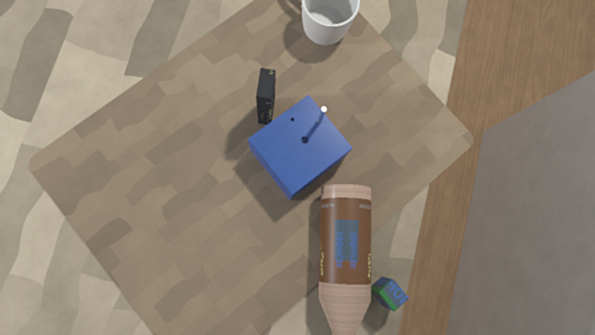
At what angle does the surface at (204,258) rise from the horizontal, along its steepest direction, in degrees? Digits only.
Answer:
0
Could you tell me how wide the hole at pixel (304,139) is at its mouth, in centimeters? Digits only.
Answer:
0.9
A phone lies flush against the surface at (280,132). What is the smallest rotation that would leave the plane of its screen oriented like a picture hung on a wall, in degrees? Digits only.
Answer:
90
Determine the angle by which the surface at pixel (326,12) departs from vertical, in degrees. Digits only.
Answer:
90
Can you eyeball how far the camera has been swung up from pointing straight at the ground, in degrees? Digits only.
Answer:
12
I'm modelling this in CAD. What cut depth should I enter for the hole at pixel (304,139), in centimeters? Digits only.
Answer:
0.6
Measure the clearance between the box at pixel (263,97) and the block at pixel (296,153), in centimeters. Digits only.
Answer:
0.8
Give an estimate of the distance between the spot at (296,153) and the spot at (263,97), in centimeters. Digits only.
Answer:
7.7
